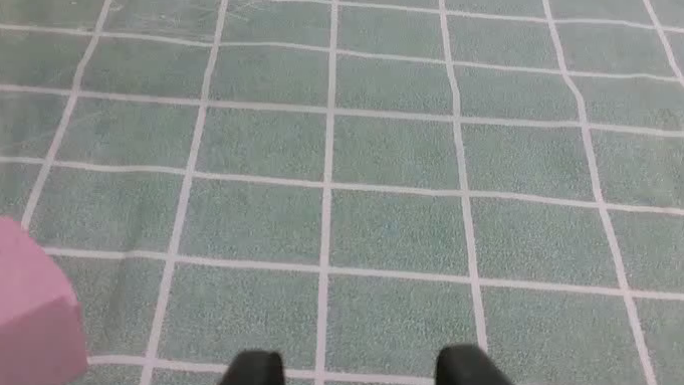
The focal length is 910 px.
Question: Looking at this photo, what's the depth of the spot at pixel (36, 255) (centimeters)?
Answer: 23.6 centimetres

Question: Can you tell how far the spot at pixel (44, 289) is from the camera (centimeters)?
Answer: 22.8 centimetres

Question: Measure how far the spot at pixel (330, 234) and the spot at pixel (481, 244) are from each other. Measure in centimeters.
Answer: 5.0 centimetres

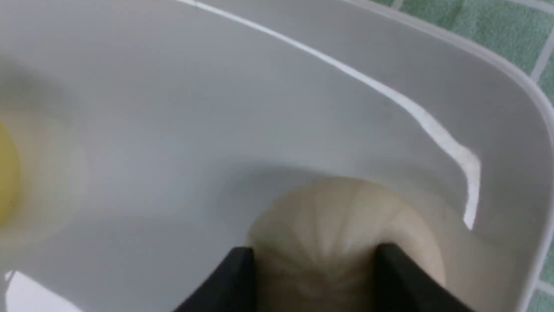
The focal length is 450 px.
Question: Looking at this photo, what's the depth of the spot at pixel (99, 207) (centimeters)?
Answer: 16.8 centimetres

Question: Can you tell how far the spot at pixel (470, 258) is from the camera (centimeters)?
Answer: 13.0 centimetres

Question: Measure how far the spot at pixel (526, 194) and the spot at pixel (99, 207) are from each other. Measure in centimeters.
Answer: 14.3 centimetres

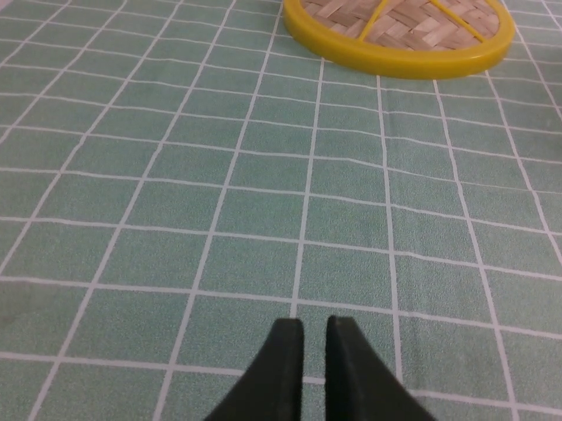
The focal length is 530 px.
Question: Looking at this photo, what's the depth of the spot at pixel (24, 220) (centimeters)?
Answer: 28.7 centimetres

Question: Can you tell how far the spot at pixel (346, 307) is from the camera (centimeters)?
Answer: 26.0 centimetres

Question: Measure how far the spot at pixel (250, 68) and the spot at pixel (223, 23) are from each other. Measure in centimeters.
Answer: 8.5 centimetres

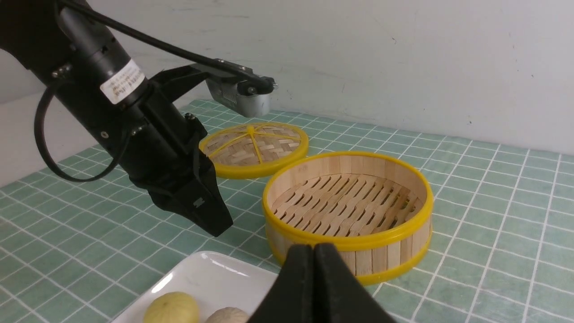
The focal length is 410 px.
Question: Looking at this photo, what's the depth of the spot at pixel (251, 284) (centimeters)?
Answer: 48.3 centimetres

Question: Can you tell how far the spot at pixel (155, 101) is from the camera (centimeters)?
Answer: 33.3 centimetres

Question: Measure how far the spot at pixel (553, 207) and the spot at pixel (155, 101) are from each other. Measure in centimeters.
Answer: 55.6 centimetres

